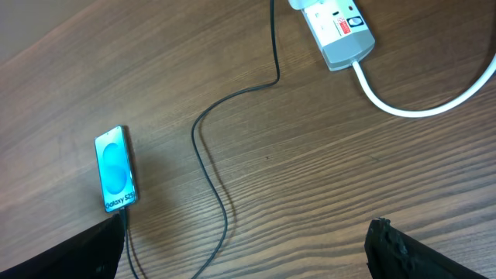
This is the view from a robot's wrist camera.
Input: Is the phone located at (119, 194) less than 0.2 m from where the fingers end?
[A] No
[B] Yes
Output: A
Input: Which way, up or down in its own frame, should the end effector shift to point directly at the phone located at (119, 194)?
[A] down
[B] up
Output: A
